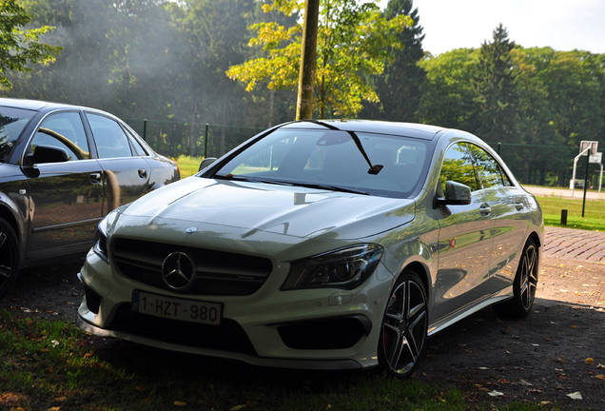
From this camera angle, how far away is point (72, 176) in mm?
5941

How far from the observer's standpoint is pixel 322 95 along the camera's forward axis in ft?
63.1

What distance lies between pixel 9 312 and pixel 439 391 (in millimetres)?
3283

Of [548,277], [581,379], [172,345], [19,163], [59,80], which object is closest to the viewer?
[172,345]

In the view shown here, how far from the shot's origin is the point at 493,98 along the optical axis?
242 ft

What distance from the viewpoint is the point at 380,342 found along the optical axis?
363cm

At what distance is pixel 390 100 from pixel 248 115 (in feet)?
56.2

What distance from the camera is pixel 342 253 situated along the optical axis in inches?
132

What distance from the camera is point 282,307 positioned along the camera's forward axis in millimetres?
3225

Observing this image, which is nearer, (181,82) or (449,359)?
(449,359)

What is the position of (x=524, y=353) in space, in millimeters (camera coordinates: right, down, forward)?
(1762, 1174, 5051)

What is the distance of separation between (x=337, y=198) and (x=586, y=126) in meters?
78.5

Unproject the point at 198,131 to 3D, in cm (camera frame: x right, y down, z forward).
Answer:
(-428, -303, 2617)

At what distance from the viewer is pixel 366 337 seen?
3.43 metres

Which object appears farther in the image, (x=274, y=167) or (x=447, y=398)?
(x=274, y=167)

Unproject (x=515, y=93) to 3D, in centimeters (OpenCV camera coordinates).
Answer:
(2484, -1306, 7438)

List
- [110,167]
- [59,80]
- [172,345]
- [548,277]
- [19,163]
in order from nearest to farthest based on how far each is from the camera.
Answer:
[172,345], [19,163], [110,167], [548,277], [59,80]

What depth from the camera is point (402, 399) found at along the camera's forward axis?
3645mm

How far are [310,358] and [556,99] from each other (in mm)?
80711

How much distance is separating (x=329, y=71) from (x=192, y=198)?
15891mm

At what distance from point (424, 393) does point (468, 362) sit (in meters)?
1.00

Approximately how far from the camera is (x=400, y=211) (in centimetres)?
396
